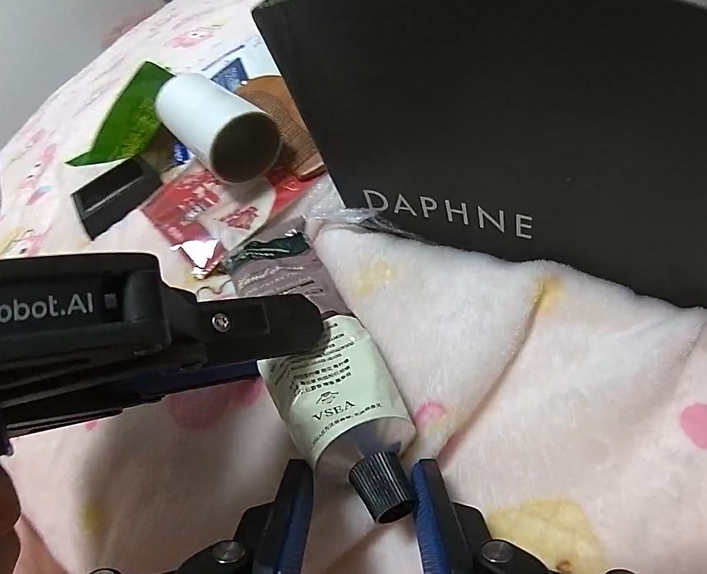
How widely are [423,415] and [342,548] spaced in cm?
4.8

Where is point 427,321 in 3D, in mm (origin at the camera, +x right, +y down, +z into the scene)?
(26, 12, 148)

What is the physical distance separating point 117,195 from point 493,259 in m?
0.255

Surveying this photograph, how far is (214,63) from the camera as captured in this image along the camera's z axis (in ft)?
1.132

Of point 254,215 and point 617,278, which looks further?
point 254,215

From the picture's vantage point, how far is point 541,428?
0.112 m

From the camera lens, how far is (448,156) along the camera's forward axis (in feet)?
0.463

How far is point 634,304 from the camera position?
130 millimetres

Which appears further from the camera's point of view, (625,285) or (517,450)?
(625,285)

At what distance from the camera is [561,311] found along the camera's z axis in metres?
0.136

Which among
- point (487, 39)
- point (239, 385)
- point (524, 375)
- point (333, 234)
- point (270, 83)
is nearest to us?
point (487, 39)

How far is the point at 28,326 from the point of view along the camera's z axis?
0.055 metres

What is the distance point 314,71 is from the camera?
13.3 cm

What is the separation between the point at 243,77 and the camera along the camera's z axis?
29.8cm

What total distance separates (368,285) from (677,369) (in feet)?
0.389

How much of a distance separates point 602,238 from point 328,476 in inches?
4.78

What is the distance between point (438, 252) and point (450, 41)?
0.087 m

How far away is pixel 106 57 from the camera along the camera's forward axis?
736 mm

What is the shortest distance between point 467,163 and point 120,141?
0.929 ft

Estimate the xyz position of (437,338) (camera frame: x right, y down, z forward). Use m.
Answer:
(0.029, 0.017, 0.142)

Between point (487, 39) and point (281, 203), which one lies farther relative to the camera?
point (281, 203)

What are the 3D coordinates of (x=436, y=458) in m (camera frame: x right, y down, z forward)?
(0.024, 0.050, 0.116)

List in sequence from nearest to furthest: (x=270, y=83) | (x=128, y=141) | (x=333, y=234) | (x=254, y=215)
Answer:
1. (x=333, y=234)
2. (x=254, y=215)
3. (x=270, y=83)
4. (x=128, y=141)
